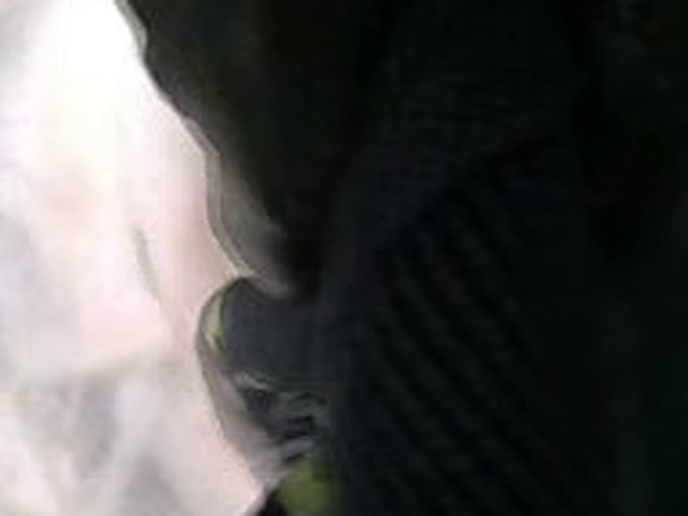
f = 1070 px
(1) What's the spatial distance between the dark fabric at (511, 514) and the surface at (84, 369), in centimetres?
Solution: 79.0 cm.
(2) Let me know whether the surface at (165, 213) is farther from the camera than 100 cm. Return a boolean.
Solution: False
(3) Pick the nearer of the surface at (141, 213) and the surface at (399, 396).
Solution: The surface at (399, 396).
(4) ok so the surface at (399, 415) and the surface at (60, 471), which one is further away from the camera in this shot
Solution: The surface at (60, 471).
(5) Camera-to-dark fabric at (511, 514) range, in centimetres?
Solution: 5.4 cm.
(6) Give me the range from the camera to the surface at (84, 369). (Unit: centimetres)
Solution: 81.3 cm.
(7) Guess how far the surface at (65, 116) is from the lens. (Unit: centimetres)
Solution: 75.4 cm.
